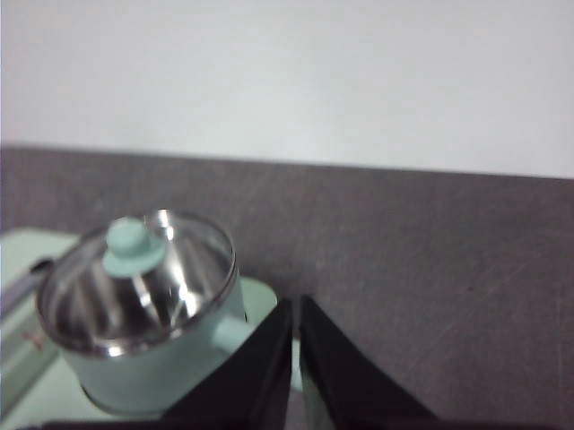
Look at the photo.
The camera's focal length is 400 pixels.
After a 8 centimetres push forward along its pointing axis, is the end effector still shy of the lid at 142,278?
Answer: yes
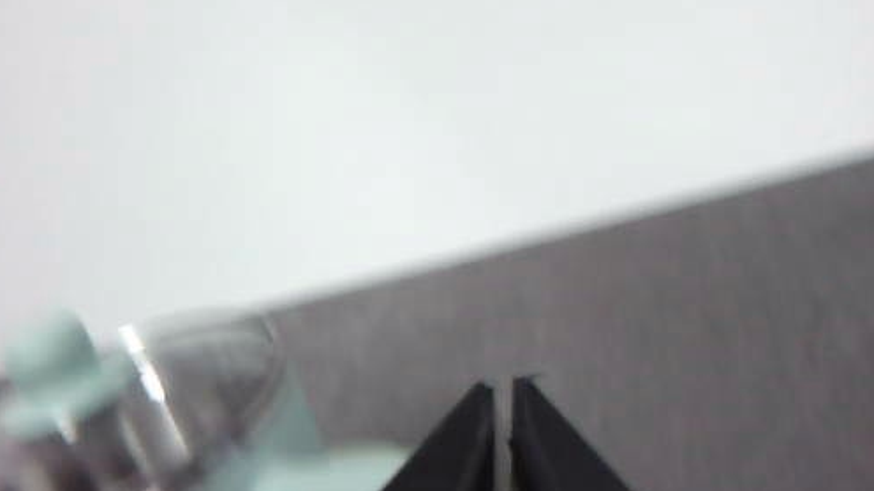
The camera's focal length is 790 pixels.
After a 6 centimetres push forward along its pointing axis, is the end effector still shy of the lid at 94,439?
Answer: yes
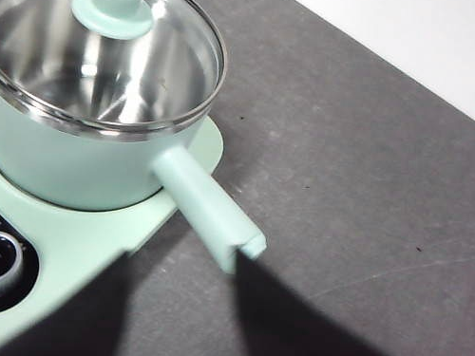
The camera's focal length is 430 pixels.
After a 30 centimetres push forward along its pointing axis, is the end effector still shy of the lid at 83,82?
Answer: no
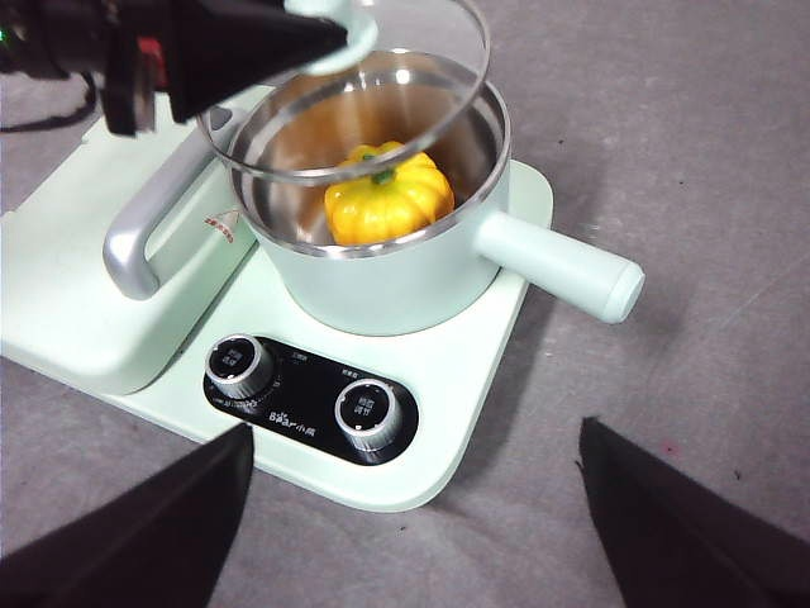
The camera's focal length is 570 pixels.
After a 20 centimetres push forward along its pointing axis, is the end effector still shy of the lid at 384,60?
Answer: yes
